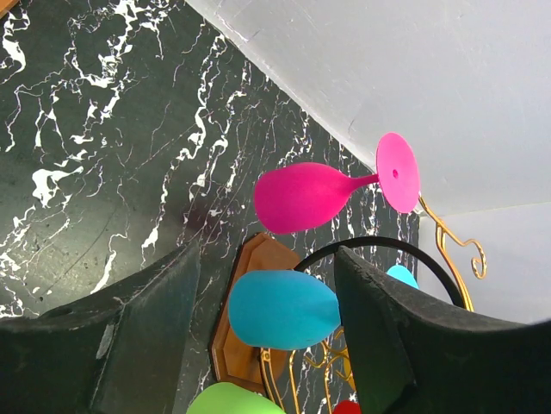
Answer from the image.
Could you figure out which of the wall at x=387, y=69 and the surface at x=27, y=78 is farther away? wall at x=387, y=69
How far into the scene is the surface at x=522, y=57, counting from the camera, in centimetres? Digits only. 52.2
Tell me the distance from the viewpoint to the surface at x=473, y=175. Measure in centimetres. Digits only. 79.8
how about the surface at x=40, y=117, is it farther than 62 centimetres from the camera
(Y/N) N
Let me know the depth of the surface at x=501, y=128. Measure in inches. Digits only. 25.7
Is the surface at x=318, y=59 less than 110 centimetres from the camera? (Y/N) Y
